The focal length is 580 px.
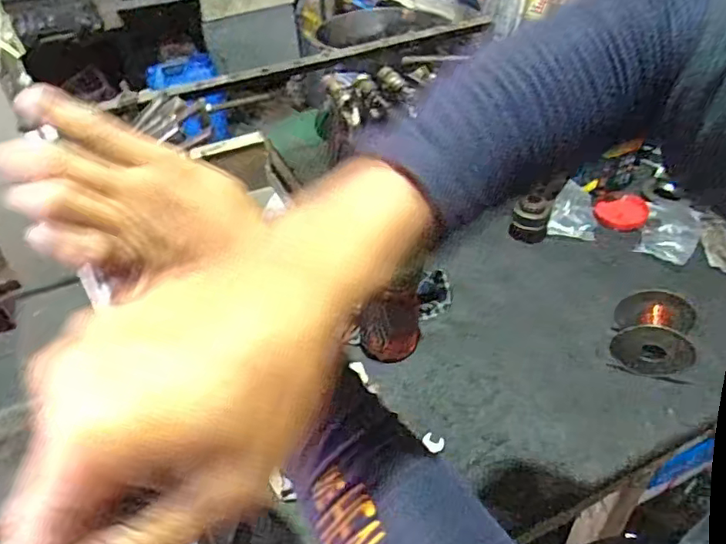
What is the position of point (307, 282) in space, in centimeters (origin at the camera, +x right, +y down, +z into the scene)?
(-1.9, 0.4, 20.0)

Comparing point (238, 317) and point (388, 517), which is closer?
point (238, 317)

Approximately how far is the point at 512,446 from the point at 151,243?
1.818 ft

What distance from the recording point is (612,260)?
3.146 ft

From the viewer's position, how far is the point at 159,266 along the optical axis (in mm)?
319

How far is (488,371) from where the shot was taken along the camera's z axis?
2.629 feet

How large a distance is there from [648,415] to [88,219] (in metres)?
0.71

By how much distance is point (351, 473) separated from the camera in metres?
0.29

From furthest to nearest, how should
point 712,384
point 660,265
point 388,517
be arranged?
1. point 660,265
2. point 712,384
3. point 388,517

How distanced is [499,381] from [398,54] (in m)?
0.49

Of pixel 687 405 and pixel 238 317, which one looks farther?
pixel 687 405

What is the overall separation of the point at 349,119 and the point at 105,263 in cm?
56.5

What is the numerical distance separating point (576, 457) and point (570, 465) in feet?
0.05

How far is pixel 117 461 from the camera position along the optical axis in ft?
0.52

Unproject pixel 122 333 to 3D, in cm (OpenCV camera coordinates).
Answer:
(-7.3, 1.9, 17.4)

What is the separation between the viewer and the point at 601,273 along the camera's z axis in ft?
3.08

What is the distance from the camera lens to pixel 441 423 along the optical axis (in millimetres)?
749

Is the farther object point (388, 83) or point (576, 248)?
point (576, 248)

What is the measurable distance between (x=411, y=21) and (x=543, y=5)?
309 mm

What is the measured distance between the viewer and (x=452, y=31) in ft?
2.85

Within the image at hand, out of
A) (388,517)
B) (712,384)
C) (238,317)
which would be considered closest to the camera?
(238,317)

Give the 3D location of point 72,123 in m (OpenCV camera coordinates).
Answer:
(-0.161, -0.082, 0.320)

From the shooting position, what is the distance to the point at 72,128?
320 millimetres
